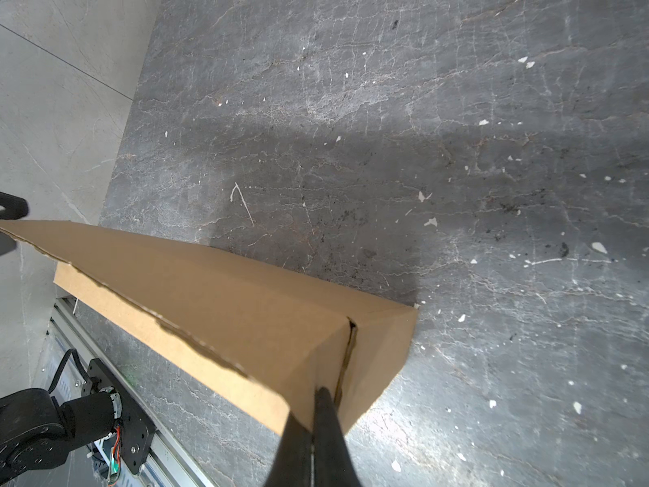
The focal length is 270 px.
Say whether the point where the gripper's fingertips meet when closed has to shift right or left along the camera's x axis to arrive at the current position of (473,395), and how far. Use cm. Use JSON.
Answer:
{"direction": "right", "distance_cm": 12.3}

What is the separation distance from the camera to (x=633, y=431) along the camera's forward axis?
0.598ft

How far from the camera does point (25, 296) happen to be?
1.729ft

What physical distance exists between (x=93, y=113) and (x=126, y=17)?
0.198 meters

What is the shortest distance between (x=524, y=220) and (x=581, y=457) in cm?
15.6

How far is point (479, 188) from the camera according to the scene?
0.237 m

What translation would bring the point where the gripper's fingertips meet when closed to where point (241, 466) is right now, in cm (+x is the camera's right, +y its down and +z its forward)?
(-9.1, 19.1, 21.6)

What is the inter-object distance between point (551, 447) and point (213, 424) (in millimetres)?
339

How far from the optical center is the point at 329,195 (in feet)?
0.989

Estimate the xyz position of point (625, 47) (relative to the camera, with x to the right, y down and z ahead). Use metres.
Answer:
(0.217, -0.133, 0.207)

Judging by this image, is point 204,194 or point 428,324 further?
point 204,194

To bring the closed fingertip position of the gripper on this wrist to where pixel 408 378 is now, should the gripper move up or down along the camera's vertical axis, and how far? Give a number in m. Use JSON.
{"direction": "down", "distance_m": 0.061}

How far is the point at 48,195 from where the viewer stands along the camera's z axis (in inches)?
20.48

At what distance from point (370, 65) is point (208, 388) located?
1.352ft

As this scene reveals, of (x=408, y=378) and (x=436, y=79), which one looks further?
(x=436, y=79)

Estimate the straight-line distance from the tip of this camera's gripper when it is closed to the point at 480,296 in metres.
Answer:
0.188

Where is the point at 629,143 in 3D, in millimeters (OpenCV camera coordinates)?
(213, -66, 200)

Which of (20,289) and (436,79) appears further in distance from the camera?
(20,289)

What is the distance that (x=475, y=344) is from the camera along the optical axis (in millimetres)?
225

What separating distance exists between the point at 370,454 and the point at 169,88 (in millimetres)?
582

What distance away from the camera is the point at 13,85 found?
444 millimetres

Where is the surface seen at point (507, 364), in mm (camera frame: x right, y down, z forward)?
(140, 87, 215)

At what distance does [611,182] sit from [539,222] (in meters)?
0.048

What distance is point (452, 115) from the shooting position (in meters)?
0.254

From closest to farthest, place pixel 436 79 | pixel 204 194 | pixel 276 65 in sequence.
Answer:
pixel 436 79 → pixel 276 65 → pixel 204 194

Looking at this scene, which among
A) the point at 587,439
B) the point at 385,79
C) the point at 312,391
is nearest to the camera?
the point at 312,391

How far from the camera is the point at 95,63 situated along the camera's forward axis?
20.69 inches
